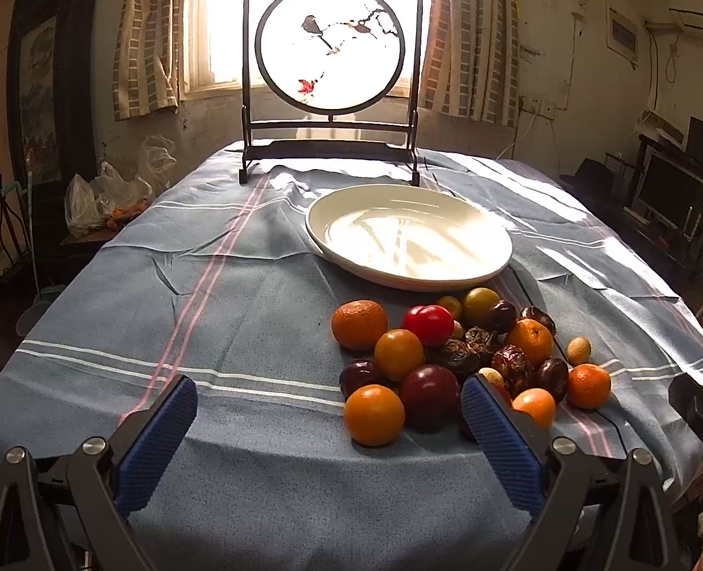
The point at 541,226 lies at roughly 0.517 m from the camera.
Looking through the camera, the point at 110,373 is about 0.203 m away.
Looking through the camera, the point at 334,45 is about 0.508 m away.
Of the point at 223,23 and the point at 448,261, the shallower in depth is the point at 448,261.
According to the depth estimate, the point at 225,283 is 0.318 m from the camera.
